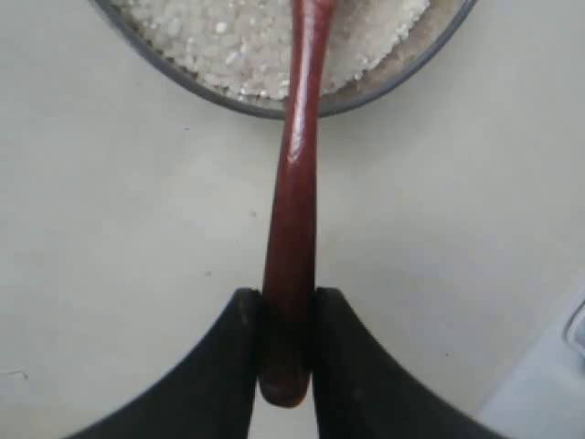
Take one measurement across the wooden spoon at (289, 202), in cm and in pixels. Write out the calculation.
Actual size ≈ 1.0 cm
Edges: (273, 201), (315, 204)
Size in the image = √((315 - 273)² + (204 - 201)²) = 42 px
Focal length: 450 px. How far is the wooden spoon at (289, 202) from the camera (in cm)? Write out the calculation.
Distance = focal length · actual size / size in the image = 450 · 1.0 / 42 = 10.7 cm
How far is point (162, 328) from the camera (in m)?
0.23
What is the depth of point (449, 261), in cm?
32.5
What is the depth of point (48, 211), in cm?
17.9
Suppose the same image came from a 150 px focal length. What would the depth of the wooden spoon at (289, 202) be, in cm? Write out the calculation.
Distance = focal length · actual size / size in the image = 150 · 1.0 / 42 = 3.6 cm
